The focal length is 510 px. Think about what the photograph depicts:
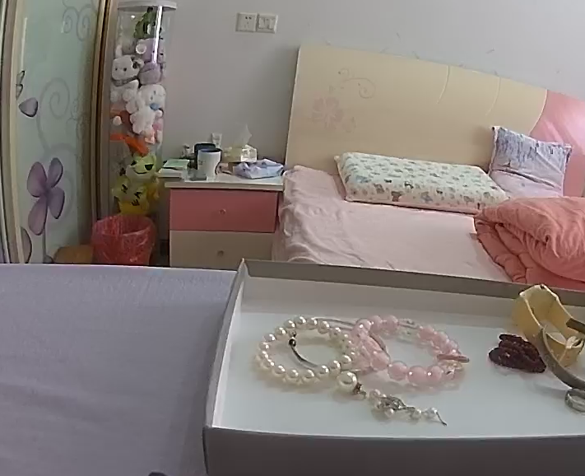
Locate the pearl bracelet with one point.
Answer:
(304, 361)

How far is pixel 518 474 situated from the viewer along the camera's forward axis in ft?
0.729

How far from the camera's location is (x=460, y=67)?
7.158 ft

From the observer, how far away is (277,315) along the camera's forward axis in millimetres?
386

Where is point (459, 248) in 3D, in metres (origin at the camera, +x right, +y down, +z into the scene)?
(0.518, 0.024, 1.523)

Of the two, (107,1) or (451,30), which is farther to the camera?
(451,30)

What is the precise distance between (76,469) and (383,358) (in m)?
0.199

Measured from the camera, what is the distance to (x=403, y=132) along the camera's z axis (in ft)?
7.229

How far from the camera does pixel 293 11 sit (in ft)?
6.872

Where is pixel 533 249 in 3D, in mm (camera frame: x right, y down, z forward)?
(635, 14, 1239)

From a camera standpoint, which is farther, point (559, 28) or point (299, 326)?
point (559, 28)

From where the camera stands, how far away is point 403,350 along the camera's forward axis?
35.1 cm

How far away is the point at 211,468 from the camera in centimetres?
22.0

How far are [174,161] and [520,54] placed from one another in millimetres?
1661

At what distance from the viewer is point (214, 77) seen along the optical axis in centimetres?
216.6

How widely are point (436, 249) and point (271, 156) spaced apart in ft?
3.430

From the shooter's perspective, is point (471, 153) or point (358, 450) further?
point (471, 153)

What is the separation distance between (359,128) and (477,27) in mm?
756
